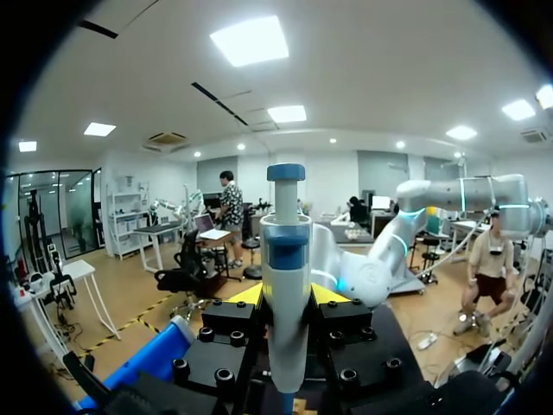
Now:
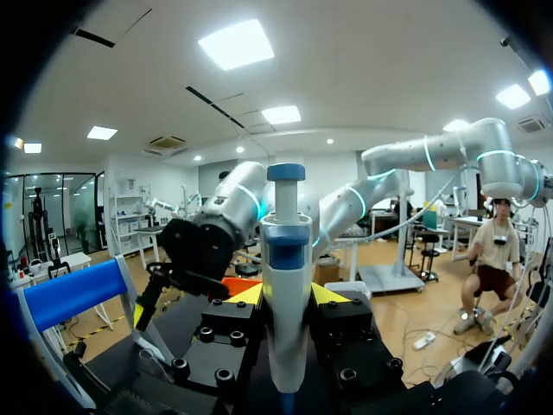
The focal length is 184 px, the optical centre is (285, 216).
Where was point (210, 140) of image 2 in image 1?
[211, 137]
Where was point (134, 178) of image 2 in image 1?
[132, 175]
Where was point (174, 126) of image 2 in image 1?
[175, 123]
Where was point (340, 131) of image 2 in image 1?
[344, 132]
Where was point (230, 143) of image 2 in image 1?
[231, 140]
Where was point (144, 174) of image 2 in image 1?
[142, 170]
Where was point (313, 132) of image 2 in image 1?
[316, 132]
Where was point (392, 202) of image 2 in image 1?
[392, 202]
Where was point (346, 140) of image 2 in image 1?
[348, 140]
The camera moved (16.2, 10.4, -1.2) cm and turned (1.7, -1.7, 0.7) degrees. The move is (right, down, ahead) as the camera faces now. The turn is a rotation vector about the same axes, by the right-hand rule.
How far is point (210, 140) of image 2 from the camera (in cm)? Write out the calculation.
Match in image 1: (211, 137)
Lens distortion: too large to triangulate
Depth ≈ 381.5 cm
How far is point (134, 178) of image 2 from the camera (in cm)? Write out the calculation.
Match in image 1: (132, 175)
Lens distortion: too large to triangulate
Depth ≈ 340.6 cm
